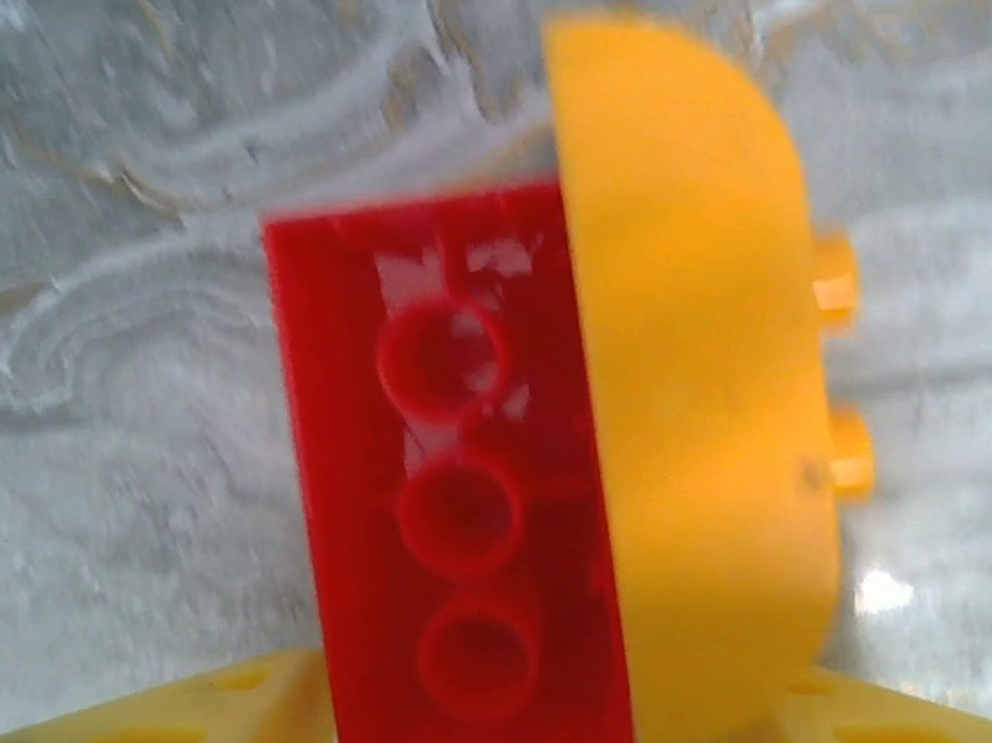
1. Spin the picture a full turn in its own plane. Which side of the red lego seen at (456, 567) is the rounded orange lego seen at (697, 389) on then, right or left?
right
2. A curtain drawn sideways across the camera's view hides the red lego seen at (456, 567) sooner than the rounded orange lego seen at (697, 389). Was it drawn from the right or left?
left
